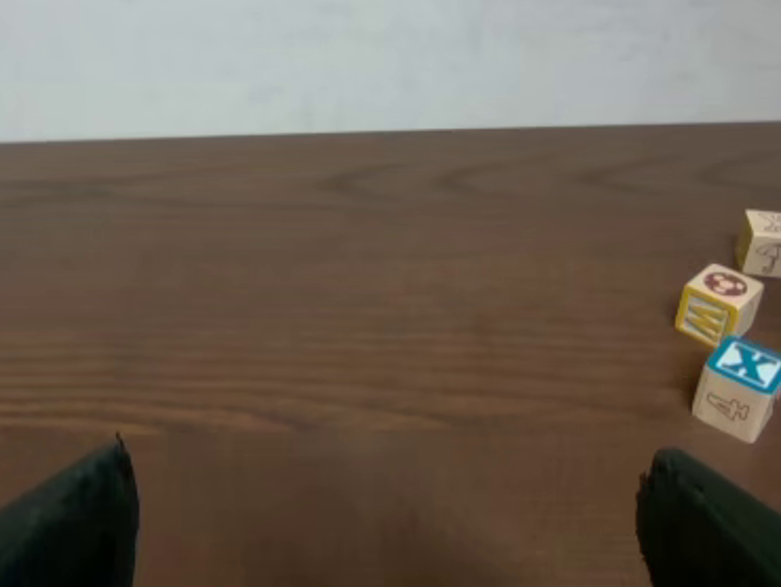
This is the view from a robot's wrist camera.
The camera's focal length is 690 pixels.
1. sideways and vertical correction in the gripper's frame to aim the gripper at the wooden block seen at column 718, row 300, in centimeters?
Right: 16.6 centimeters and down: 10.7 centimeters.
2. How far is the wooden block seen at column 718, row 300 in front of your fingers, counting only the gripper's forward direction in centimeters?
22.6 centimeters.
